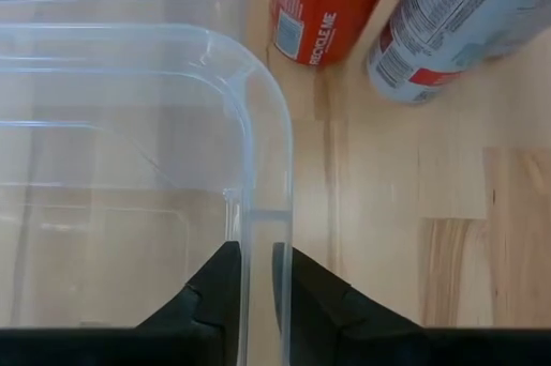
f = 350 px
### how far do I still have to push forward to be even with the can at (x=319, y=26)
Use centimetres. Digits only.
11.9

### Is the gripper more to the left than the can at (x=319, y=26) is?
Yes

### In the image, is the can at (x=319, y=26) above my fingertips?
Yes

